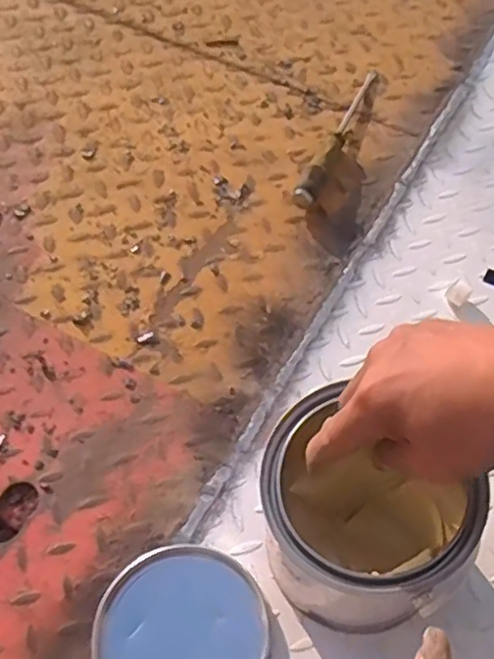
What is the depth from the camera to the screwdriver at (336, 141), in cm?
79.4
